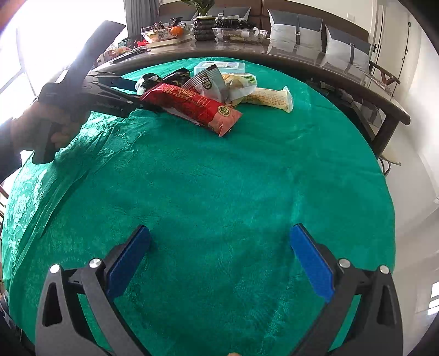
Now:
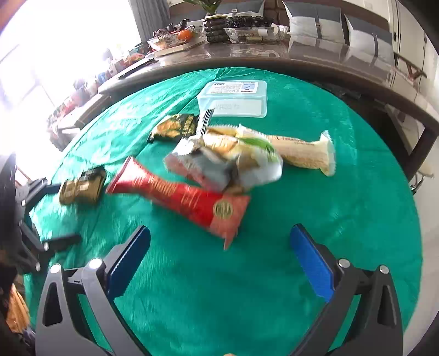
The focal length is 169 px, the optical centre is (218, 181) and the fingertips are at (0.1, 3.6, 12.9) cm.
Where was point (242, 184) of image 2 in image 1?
[233, 98]
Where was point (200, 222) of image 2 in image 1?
[206, 117]
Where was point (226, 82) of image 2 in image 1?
[215, 62]
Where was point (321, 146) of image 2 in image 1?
[282, 93]
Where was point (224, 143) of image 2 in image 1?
[223, 75]
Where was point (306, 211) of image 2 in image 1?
[274, 125]
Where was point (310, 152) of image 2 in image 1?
[274, 95]
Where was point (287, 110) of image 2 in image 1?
[261, 82]
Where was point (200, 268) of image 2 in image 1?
[201, 150]
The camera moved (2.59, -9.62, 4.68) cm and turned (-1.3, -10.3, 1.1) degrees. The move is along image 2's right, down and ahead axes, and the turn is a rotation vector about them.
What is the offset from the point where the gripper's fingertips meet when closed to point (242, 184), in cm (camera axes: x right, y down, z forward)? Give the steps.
Same point in image 1: (233, 98)
Lens distortion: too large to triangulate
Estimated depth ≈ 11.0 cm
Right of the camera = (x - centre x) * depth / focal length = (242 - 218) * 11.0 / 169 = 1.6 cm
Down from the camera = (y - centre y) * depth / focal length = (184 - 181) * 11.0 / 169 = 0.2 cm
Offset = (right, down, depth) - fingertips = (1.6, 0.2, 11.0) - (0.1, 3.6, 12.9) = (1.5, -3.4, -1.9) cm
Between the fingers? no
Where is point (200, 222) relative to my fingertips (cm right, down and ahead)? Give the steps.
Same point in image 1: (206, 117)
Lens distortion: small
Corrected for the turn = (206, 117) rotated by (1.3, 10.3, -1.1) degrees = (235, 112)
Disparity in y = 112 - 222 = -110 px
Pixels from centre = 112 - 181 = -69 px
Depth = (focal length * move down - pixels from centre * move ahead) / disparity = (169 * (-9.62) - (-69) * 4.68) / (-110) = (-1625.78 - (-322.92)) / (-110) = -1302.86 / (-110) = 11.8 cm
Right of the camera = (x - centre x) * depth / focal length = (200 - 218) * 11.8 / 169 = -1.3 cm
Down from the camera = (y - centre y) * depth / focal length = (222 - 181) * 11.8 / 169 = 2.9 cm
Offset = (right, down, depth) - fingertips = (-1.3, 2.9, 11.8) - (0.1, 3.6, 12.9) = (-1.4, -0.7, -1.1) cm
Between the fingers? yes
